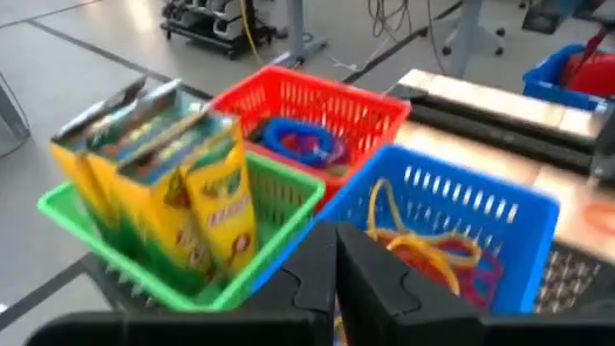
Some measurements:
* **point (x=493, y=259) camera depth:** 9.9 inches
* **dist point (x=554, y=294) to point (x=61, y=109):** 111.6 inches
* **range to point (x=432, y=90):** 27.5 inches
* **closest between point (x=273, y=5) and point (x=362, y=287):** point (x=362, y=287)
